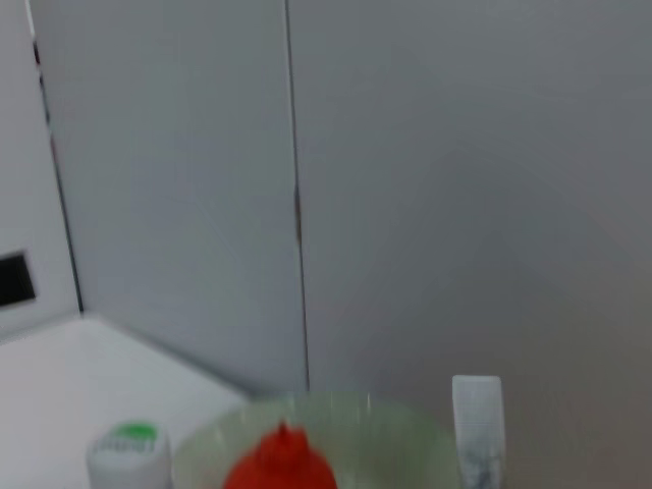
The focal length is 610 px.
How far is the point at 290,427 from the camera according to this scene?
49.2 cm

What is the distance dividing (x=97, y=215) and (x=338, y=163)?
0.394 m

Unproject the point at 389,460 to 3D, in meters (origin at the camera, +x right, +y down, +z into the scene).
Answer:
(0.043, 0.162, 0.466)

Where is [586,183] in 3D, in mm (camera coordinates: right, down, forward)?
(143, -35, 352)

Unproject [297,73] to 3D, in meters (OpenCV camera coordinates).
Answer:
(-0.027, -0.132, 0.476)

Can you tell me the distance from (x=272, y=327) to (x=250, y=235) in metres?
0.088

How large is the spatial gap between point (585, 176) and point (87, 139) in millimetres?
561

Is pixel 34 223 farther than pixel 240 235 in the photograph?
Yes

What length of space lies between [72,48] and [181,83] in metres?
0.190

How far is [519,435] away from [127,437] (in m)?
0.273

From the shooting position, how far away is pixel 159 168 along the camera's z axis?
0.633m

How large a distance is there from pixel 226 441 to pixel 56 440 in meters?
0.189

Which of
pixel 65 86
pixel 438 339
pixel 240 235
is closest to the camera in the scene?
pixel 438 339

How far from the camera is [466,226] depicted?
1.348 ft

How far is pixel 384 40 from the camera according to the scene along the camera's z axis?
417mm

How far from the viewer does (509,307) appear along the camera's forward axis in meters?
0.403

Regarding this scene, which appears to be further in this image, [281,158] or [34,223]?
[34,223]

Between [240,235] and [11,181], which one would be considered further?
[11,181]

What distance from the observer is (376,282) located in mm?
476

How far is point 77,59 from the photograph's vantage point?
2.219ft

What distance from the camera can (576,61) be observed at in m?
0.340

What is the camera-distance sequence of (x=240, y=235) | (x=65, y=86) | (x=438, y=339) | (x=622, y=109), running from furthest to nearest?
(x=65, y=86) → (x=240, y=235) → (x=438, y=339) → (x=622, y=109)

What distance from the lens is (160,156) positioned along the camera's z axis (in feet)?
2.054
